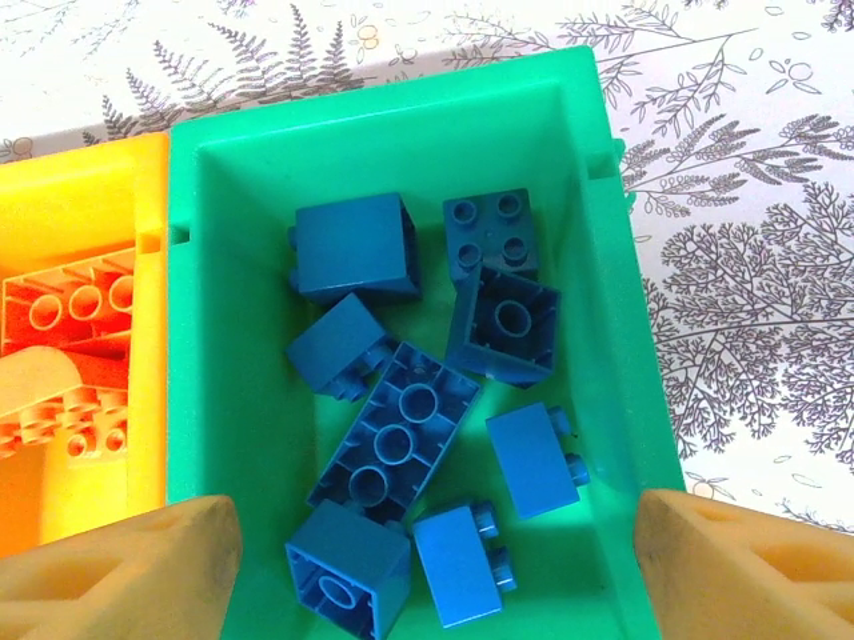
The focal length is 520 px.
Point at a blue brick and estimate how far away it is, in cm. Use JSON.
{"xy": [351, 563], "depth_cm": 14.5}
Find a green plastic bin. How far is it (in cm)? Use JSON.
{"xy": [521, 123], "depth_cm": 14.6}
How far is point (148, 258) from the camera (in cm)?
14.2
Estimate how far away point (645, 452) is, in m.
0.112
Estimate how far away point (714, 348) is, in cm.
18.7
